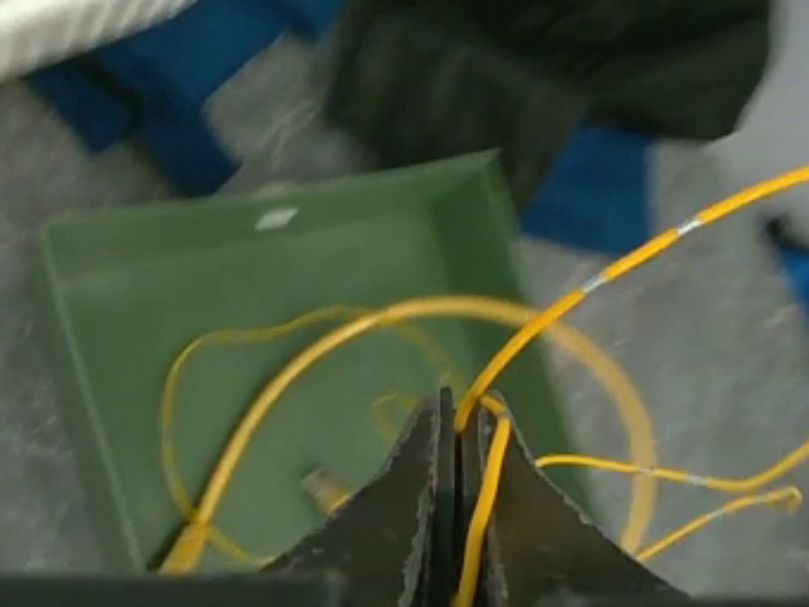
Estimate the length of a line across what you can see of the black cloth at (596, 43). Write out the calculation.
Real span ~ 21.5 cm
Edge pixels: (334, 72), (769, 24)
Span in pixels = sqrt((769 - 334)**2 + (72 - 24)**2) = 438 px
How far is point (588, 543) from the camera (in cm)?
8.7
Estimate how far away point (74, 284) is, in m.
0.358
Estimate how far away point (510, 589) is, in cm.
7.4
